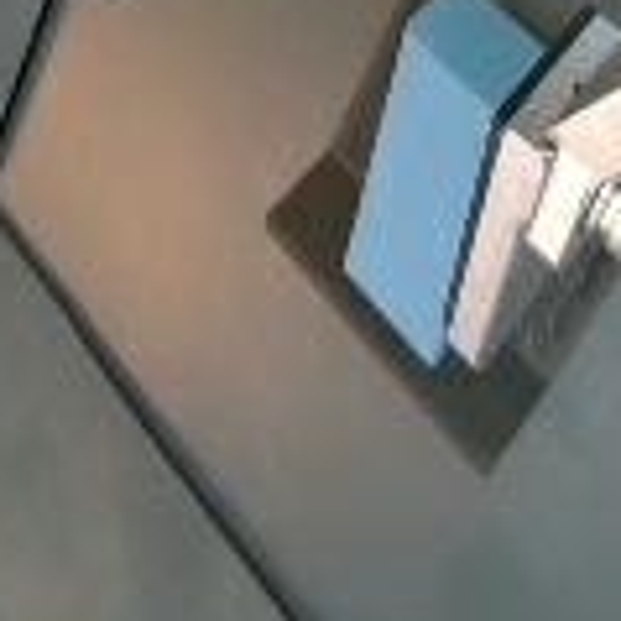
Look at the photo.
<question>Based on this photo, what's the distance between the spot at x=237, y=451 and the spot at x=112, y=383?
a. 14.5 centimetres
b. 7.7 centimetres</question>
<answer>b</answer>
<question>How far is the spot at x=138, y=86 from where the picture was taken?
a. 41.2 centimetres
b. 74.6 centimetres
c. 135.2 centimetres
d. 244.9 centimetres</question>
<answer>a</answer>
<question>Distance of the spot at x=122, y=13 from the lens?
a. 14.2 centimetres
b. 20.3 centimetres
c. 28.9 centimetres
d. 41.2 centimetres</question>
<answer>d</answer>
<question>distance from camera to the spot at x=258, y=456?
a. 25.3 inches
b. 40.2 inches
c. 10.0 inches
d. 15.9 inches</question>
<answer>d</answer>
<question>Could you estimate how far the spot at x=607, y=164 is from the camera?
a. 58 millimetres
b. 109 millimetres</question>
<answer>b</answer>
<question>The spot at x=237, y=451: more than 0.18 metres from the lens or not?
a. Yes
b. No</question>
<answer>a</answer>
